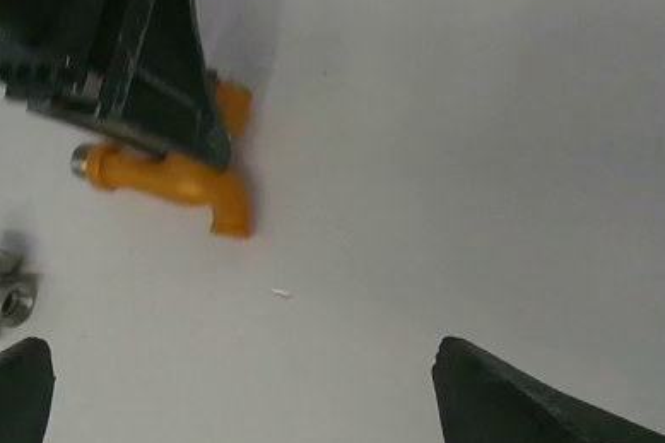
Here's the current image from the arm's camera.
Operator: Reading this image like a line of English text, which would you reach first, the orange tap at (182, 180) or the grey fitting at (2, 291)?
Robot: the grey fitting
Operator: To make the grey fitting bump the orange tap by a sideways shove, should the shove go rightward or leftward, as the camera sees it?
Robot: rightward
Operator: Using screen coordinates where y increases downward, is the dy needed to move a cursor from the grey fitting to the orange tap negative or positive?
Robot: negative
